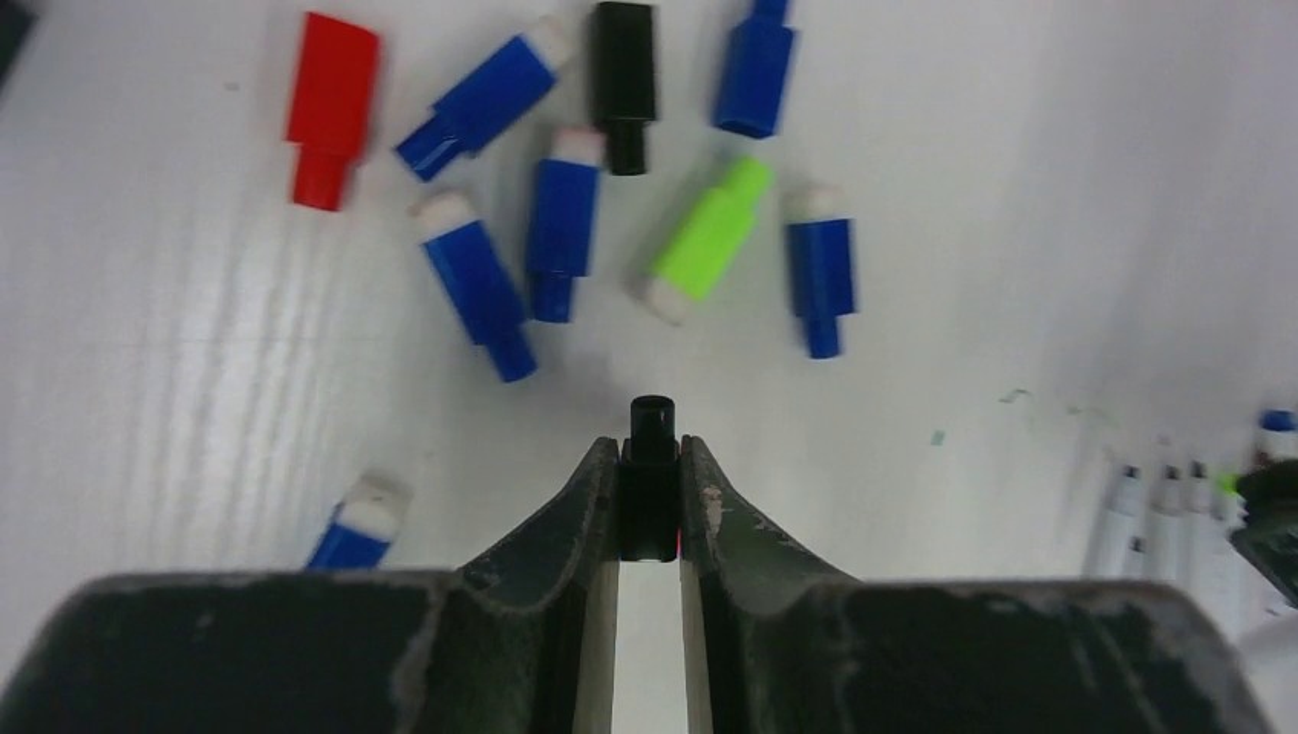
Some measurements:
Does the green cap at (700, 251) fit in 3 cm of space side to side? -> Yes.
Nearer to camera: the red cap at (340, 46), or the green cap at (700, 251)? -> The red cap.
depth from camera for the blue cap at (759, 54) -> Roughly 0.145 m.
